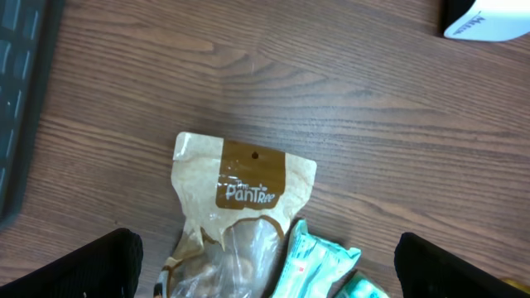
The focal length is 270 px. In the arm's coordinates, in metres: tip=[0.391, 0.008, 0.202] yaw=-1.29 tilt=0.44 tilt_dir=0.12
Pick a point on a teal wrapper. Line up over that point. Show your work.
Teal wrapper: pixel (319, 261)
Where the gripper would land: (251, 182)
Gap right in the picture ≈ 0.071 m
Gap up in the picture ≈ -0.084 m
Picture right, in the arm's axes = (cos(yaw), sin(yaw)) = (cos(-1.29), sin(-1.29)) = (0.277, -0.961)
Picture up, in the arm's axes = (-sin(yaw), cos(yaw)) = (0.961, 0.277)
Move = gap right × picture right + gap up × picture up = 0.071 × (0.277, -0.961) + (-0.084) × (0.961, 0.277) = (-0.061, -0.091) m
Goal = tip + move = (0.391, 0.008) + (-0.061, -0.091) = (0.330, -0.083) m
Distance to move = √((-0.061)² + (-0.091)²) = 0.110 m
Lined up before moving (within 0.02 m)? 0.110 ≥ 0.02, so no
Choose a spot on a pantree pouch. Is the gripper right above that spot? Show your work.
Pantree pouch: pixel (242, 182)
Where the gripper would land: (251, 182)
Gap right in the picture ≈ -0.009 m
Gap up in the picture ≈ 0.000 m
Picture right, in the arm's axes = (cos(yaw), sin(yaw)) = (cos(-1.29), sin(-1.29)) = (0.277, -0.961)
Picture up, in the arm's axes = (-sin(yaw), cos(yaw)) = (0.961, 0.277)
Move = gap right × picture right + gap up × picture up = -0.009 × (0.277, -0.961) + 0.000 × (0.961, 0.277) = (-0.002, 0.009) m
Goal = tip + move = (0.391, 0.008) + (-0.002, 0.009) = (0.389, 0.017) m
Distance to move = √((-0.002)² + 0.009²) = 0.009 m
Lined up (within 0.02 m)? 0.009 < 0.02, so yes
